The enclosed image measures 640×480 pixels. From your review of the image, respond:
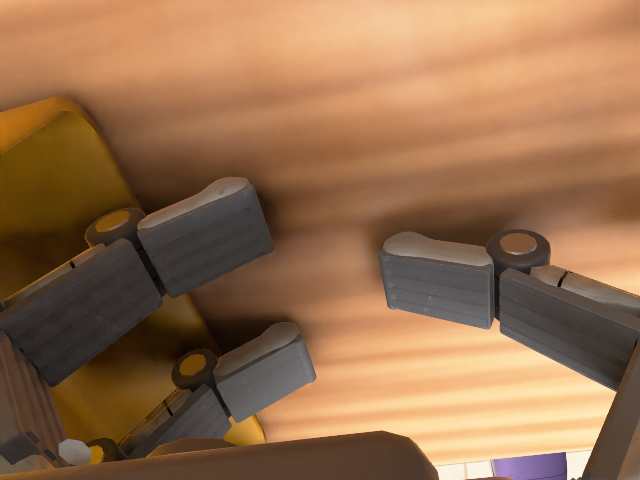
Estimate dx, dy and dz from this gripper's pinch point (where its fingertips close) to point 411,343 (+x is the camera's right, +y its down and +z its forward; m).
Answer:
(0.026, 0.037, 0.000)

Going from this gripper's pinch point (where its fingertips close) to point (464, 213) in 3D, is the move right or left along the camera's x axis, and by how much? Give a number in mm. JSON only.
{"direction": "right", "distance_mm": 35}

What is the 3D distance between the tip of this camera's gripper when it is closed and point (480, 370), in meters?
0.07

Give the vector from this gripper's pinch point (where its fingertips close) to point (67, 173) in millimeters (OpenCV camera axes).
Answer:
(-71, -15, -38)

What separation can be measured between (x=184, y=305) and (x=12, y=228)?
0.170ft

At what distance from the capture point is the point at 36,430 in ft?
0.22

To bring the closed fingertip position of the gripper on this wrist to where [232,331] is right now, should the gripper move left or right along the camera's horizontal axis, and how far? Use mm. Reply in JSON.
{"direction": "left", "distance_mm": 35}

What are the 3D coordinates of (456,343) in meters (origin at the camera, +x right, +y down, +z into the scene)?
(0.047, 0.035, 0.154)

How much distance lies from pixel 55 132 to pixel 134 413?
4.41 inches

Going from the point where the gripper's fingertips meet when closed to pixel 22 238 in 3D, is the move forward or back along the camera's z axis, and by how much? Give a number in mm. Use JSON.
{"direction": "back", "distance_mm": 26}

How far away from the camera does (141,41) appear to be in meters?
0.10

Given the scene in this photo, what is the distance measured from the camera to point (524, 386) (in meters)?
0.17

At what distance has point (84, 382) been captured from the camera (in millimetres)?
163

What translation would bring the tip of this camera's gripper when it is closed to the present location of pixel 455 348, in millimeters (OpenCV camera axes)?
(41, 39, 1)

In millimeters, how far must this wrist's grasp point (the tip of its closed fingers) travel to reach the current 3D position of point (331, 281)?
21

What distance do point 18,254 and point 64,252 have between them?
0.01 m

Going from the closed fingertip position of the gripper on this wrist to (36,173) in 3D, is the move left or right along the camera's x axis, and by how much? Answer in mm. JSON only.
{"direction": "left", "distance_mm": 79}

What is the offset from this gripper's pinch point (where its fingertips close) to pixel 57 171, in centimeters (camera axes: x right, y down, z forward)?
(-7.3, -1.6, -3.8)

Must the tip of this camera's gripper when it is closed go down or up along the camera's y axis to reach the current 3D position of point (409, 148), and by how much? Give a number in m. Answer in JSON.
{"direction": "up", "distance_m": 0.022}

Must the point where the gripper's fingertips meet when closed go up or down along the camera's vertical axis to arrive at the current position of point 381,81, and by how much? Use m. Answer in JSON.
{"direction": "up", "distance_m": 0.036}
